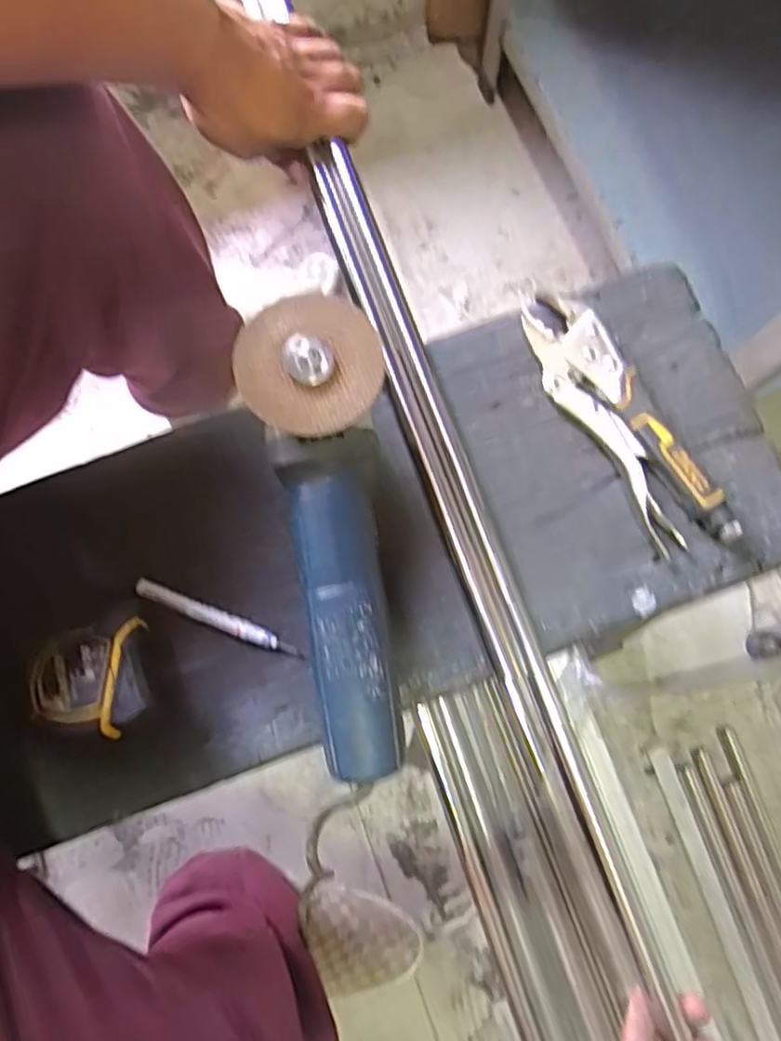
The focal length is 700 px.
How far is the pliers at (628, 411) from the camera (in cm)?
49.3
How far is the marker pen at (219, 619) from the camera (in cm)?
48.2
